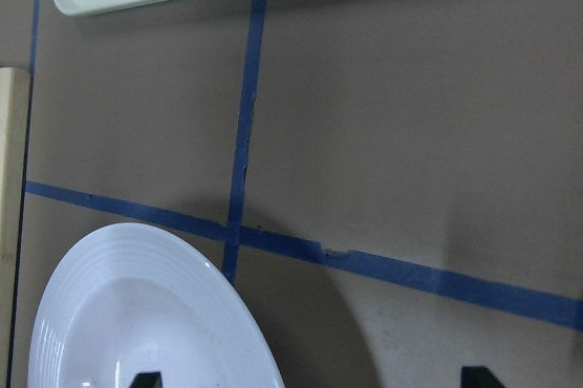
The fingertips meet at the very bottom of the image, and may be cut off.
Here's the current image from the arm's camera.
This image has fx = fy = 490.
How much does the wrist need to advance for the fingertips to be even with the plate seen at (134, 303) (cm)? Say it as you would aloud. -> eleven centimetres
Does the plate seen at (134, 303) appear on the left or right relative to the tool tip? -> left
